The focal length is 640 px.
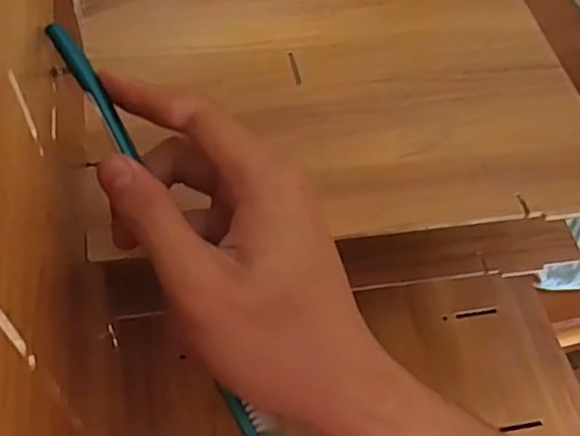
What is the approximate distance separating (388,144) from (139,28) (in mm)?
155

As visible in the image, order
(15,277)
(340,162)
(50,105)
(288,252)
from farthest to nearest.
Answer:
(340,162)
(50,105)
(288,252)
(15,277)

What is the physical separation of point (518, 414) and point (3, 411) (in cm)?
33.6

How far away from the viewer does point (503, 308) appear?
43.6cm

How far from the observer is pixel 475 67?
37.7cm

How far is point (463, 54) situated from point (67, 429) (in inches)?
11.73

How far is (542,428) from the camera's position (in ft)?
1.29

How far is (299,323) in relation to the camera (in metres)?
0.22

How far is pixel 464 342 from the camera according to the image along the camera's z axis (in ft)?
1.37

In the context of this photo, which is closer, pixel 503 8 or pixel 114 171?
pixel 114 171

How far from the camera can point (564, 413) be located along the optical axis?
1.303ft

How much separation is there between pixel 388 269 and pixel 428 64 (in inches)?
4.79

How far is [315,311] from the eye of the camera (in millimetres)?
222

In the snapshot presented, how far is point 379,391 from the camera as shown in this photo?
22.9 centimetres

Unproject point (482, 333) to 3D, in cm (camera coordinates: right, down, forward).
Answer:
(12.6, 7.6, 42.5)

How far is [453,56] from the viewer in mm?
380

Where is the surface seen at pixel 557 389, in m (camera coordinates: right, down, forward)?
(0.167, 0.107, 0.405)

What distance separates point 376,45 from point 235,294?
0.22m

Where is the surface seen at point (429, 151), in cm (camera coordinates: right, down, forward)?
(7.4, -3.6, 34.2)

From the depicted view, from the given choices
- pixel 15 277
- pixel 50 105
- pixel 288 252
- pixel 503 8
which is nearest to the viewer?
pixel 15 277

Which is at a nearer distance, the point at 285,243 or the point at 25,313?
the point at 25,313

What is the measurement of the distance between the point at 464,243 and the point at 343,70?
0.412 feet

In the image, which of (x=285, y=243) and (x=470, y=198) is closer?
(x=285, y=243)
